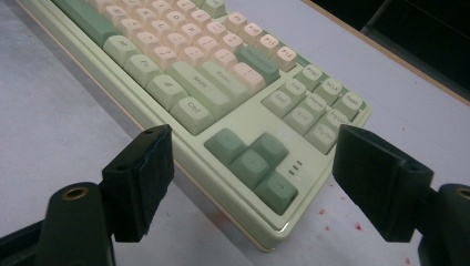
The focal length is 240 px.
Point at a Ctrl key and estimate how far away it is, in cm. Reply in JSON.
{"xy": [188, 111], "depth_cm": 14.3}
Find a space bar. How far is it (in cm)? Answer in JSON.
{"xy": [80, 13], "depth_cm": 17.0}
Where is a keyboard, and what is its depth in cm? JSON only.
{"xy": [200, 73], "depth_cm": 17.2}
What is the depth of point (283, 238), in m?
0.123
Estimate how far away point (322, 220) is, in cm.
15.8
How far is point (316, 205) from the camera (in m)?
0.164
